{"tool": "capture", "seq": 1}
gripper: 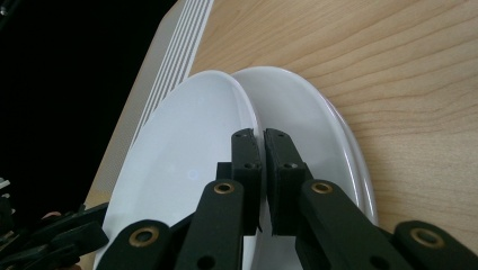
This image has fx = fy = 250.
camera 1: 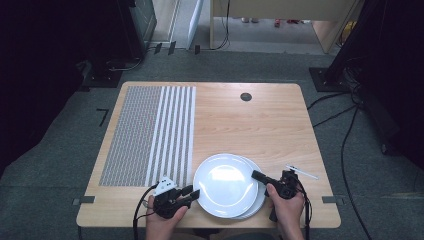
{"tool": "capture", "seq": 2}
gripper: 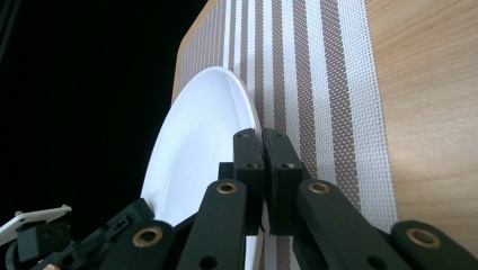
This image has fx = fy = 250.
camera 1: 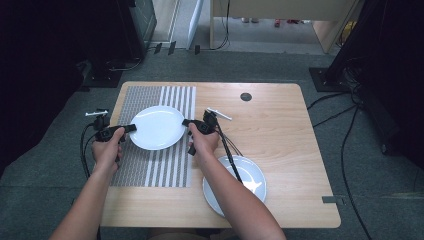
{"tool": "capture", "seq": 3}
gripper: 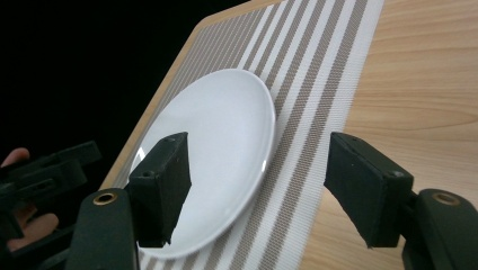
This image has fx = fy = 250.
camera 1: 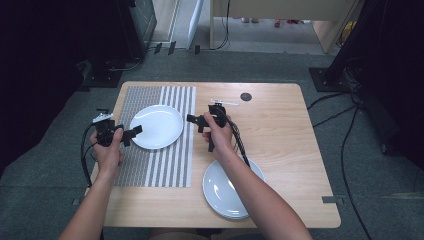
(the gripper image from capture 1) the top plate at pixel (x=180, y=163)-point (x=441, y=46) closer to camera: point (x=441, y=46)
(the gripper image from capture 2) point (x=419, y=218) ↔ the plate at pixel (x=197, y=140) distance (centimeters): 16.5
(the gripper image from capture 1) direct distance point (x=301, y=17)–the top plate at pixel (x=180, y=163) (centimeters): 15.1
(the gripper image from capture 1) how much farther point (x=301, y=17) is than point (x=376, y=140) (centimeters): 7.6
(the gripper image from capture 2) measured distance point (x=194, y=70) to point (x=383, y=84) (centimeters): 26.8
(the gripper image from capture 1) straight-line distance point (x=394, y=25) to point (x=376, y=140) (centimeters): 6.4
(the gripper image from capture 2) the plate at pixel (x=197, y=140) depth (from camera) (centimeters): 21.6
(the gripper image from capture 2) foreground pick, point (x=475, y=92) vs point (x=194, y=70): point (x=475, y=92)
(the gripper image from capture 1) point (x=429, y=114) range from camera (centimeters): 9.9
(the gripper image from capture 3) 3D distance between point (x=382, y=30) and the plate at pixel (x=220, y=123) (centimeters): 16.8
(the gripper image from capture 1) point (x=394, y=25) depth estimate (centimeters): 12.5
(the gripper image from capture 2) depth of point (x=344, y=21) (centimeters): 13.0
